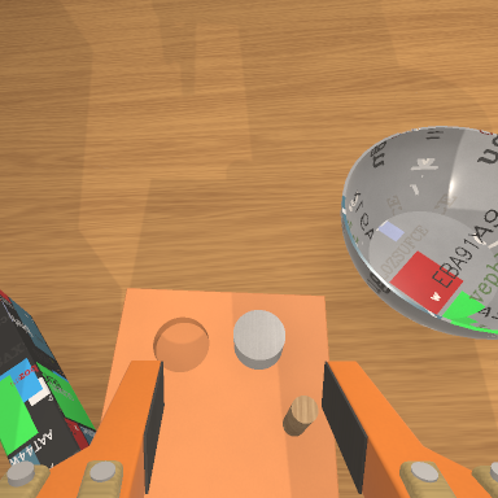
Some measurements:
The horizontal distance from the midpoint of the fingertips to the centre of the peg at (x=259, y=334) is 4 centimetres.
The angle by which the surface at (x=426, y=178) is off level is 57 degrees.
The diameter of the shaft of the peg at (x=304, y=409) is 1 centimetre.
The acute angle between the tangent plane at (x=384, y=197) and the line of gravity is 36 degrees.
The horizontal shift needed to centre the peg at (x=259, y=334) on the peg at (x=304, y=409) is 4 centimetres.
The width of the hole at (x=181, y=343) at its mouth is 3 centimetres.
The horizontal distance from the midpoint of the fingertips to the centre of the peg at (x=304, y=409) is 2 centimetres.
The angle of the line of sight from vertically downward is 31 degrees.
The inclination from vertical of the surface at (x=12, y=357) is 90 degrees.
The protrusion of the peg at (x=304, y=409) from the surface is 4 centimetres.
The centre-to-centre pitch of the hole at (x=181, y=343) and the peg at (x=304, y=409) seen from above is 7 centimetres.
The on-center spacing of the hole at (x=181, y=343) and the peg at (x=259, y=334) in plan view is 4 centimetres.
